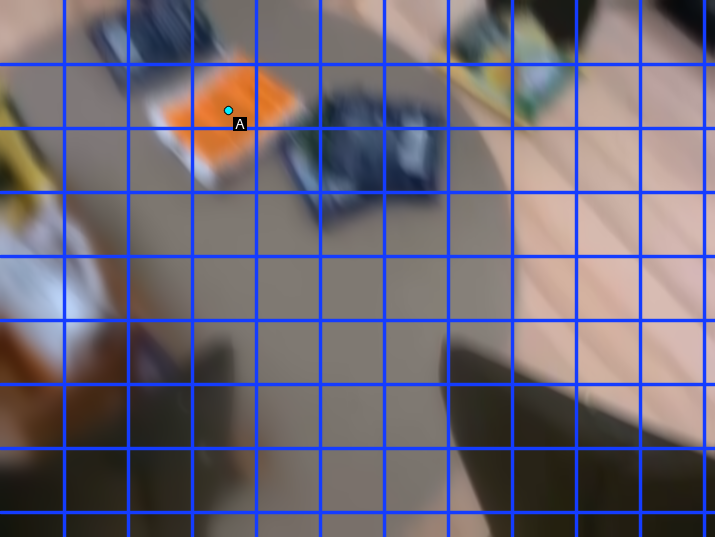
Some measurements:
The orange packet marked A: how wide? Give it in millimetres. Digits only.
79
